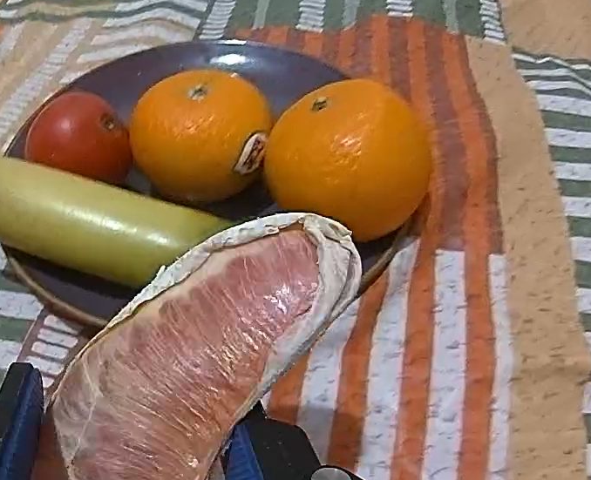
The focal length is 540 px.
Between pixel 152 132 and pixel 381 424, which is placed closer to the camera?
pixel 381 424

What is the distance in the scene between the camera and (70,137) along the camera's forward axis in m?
0.206

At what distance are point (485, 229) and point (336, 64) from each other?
140 mm

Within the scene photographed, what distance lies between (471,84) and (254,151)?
157 mm

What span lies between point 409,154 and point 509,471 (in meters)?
0.117

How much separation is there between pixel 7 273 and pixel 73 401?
0.143 metres

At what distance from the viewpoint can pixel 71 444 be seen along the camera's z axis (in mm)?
95

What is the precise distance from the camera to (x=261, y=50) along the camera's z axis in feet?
0.968

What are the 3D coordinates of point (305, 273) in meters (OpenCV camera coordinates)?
(0.002, 0.007, 0.118)

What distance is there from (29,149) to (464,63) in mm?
256

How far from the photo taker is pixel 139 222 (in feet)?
0.604

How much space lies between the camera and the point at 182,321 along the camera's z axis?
0.354 feet

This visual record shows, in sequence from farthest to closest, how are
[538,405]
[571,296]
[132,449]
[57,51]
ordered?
[57,51] → [571,296] → [538,405] → [132,449]

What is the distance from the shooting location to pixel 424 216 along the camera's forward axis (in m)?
0.228

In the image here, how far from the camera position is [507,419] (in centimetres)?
17.5

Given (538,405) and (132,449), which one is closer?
(132,449)

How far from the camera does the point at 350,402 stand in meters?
0.185

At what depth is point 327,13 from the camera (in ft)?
1.160

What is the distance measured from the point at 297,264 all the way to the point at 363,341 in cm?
9.1

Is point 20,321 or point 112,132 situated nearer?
point 20,321

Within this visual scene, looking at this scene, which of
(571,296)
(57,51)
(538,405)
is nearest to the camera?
(538,405)

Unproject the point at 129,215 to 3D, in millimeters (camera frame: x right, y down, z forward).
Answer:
(-59, -9, 185)

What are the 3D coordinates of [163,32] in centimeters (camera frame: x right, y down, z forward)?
(-8.3, -14.2, 34.2)
